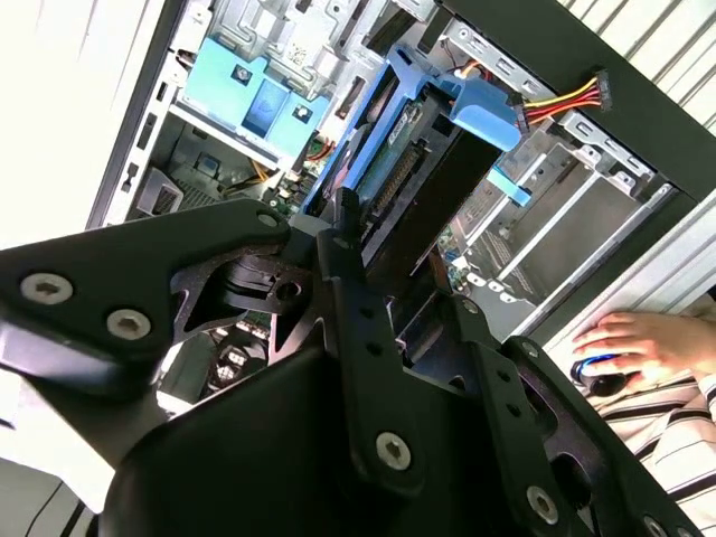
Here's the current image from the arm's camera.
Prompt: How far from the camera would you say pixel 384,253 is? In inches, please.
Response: about 5.3 inches

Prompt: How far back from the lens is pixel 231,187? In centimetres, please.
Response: about 45.1 centimetres

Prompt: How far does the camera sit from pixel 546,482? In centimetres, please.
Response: about 7.5 centimetres

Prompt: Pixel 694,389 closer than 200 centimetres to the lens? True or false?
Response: true

